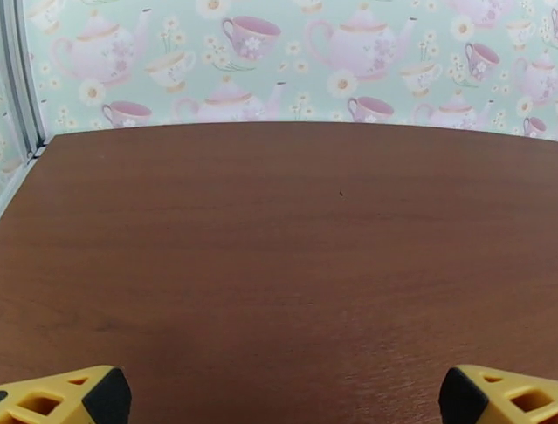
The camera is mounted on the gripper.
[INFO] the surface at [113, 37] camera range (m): 0.342
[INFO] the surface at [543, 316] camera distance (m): 0.203
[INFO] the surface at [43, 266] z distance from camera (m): 0.245
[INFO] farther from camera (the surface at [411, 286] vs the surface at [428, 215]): surface at [428, 215]
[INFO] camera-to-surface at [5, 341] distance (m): 0.189
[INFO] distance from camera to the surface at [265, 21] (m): 0.357
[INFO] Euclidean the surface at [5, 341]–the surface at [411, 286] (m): 0.289
